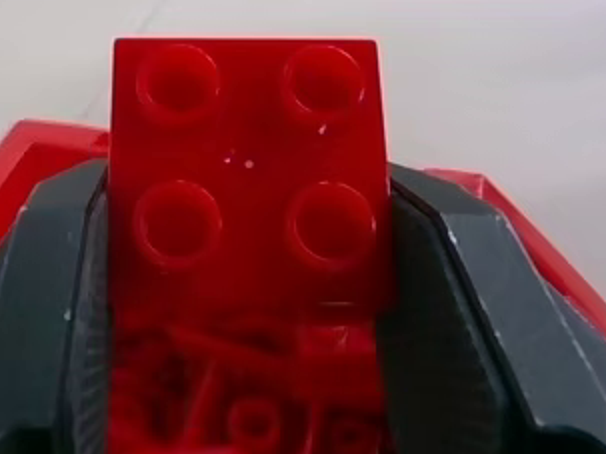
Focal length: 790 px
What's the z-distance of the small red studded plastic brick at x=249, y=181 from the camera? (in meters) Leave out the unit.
0.091
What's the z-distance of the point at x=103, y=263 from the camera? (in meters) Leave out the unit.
0.085
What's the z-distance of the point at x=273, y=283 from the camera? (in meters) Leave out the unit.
0.089
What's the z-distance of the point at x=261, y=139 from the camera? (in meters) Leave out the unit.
0.091
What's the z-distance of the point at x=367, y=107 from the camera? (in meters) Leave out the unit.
0.093
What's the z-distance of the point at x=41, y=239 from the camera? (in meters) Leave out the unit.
0.074
